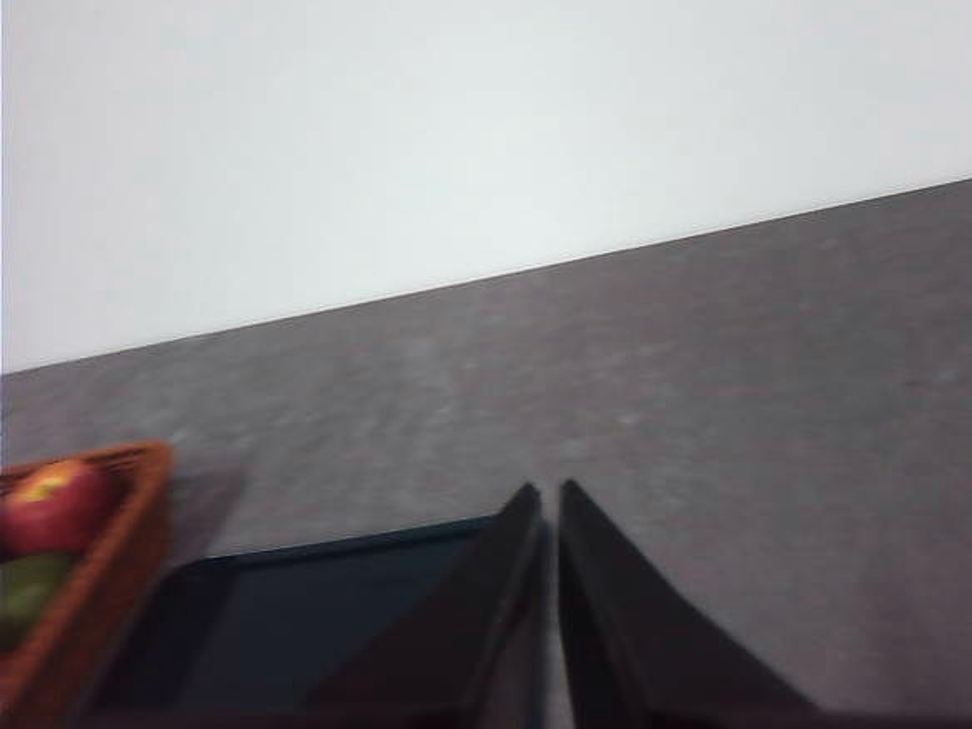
Prompt: Looking at the image, how far left or right of the fingertips is the wicker basket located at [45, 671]?
Response: Something like 0.275m to the left.

Prompt: Forward gap along the gripper's pointing direction between gripper tips and the wicker basket?
Response: 0.211m or so.

Prompt: Up or down relative to the camera picture to get the arm pointing at the wicker basket?
Response: The gripper should go down.

